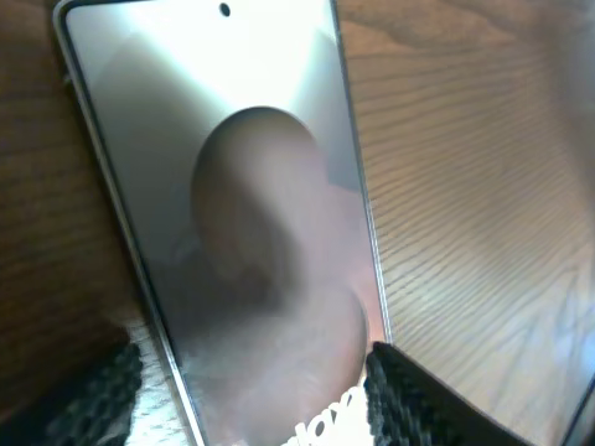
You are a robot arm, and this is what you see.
Estimate the distance from the fingertips to the phone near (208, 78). Use metres. The gap is 0.07m.
